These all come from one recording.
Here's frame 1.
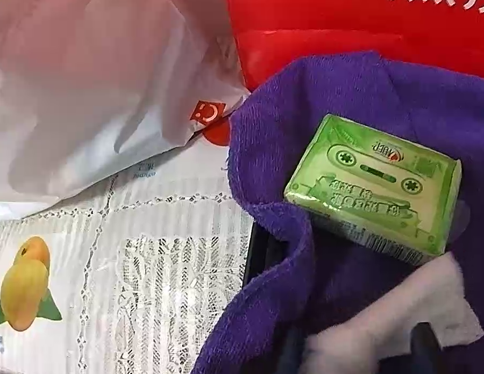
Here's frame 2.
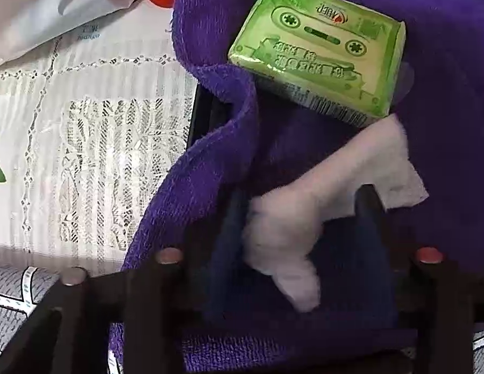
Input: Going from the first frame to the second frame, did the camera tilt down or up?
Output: down
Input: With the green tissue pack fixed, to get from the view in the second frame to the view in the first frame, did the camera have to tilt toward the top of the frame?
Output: yes
